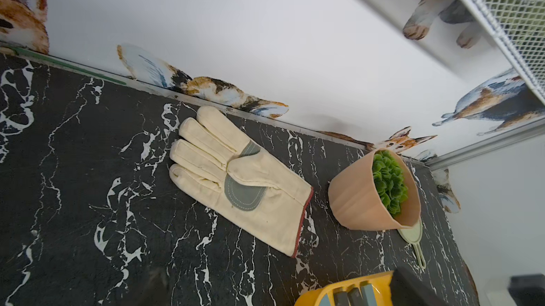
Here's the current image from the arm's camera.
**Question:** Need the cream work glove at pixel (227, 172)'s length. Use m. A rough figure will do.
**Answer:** ~0.24 m

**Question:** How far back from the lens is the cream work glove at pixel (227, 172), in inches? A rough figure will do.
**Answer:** ~14 in

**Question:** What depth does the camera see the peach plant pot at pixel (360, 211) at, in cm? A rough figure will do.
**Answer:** ~40 cm

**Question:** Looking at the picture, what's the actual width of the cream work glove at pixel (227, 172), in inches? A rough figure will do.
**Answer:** ~5 in

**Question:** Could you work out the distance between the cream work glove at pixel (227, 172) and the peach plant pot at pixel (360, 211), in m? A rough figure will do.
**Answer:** ~0.23 m

